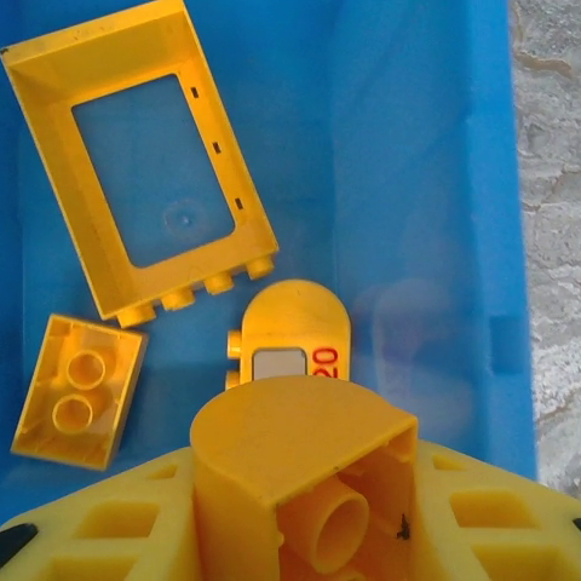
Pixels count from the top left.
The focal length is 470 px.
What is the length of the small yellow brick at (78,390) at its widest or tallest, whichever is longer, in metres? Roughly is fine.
It measures roughly 0.05 m.

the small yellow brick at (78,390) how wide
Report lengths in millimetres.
Something like 33 mm.

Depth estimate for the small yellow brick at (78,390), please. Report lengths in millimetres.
That's 164 mm.

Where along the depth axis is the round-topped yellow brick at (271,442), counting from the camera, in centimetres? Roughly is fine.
Its depth is about 7 cm.

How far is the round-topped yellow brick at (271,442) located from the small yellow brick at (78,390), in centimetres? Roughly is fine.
About 12 cm apart.

